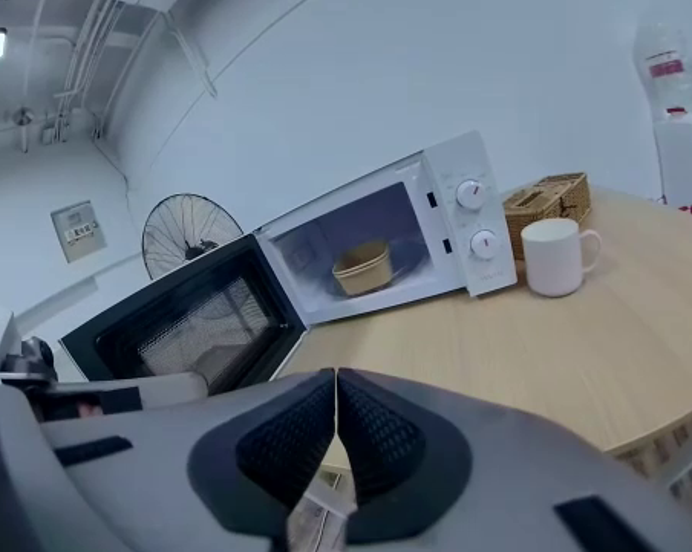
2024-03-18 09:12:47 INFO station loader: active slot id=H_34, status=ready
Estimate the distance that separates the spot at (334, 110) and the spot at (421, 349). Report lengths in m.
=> 1.159
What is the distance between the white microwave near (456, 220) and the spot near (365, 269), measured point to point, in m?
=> 0.186
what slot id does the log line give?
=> the slot id in the log line is H_34.
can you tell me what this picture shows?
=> a gripper's view of a light wooden table with an open white microwave holding a brown bowl, plus a white mug, a woven basket and a fan nearby.
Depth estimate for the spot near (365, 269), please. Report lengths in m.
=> 0.435
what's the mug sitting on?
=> the mug is sitting on the wooden table.
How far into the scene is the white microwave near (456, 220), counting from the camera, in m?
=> 0.318
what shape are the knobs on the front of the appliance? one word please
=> round
